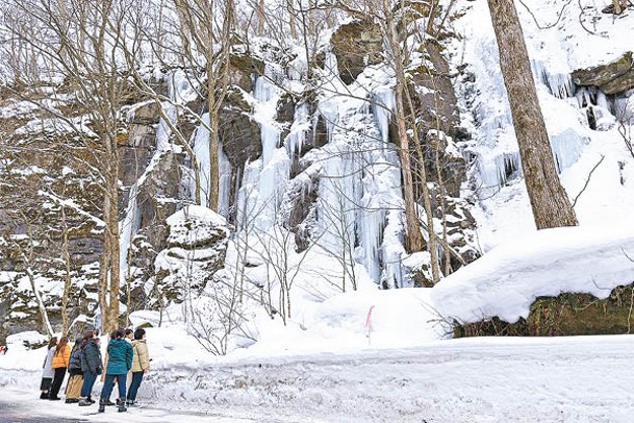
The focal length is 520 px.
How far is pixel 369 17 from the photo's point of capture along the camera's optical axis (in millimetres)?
9703

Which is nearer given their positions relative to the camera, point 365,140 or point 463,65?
point 365,140

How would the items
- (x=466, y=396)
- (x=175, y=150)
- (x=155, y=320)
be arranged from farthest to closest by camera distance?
(x=175, y=150) > (x=155, y=320) > (x=466, y=396)

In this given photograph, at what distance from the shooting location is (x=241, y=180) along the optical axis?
19188 millimetres

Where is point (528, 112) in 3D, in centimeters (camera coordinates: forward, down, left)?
(577, -110, -235)

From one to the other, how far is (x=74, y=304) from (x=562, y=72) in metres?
19.0

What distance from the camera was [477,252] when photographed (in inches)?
596

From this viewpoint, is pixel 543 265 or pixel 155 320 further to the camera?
pixel 155 320

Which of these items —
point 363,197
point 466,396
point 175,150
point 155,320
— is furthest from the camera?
point 175,150

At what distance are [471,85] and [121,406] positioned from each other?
58.7 feet

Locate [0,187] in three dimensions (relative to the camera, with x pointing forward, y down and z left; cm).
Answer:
(1930, -91, 1176)

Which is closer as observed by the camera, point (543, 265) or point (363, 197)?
point (543, 265)

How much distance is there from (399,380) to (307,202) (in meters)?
12.5

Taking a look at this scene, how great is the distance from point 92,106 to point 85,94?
0.61m

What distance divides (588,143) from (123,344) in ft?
51.8

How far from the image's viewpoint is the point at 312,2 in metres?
8.12

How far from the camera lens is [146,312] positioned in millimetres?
13844

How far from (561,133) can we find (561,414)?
1465 centimetres

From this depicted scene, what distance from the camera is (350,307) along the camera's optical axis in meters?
6.52

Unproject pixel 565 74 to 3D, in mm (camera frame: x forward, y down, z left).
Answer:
(18344, -4837, -8791)

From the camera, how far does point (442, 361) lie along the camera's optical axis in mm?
4523

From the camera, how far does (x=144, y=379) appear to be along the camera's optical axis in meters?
7.35

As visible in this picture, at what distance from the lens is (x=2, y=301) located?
17.7m
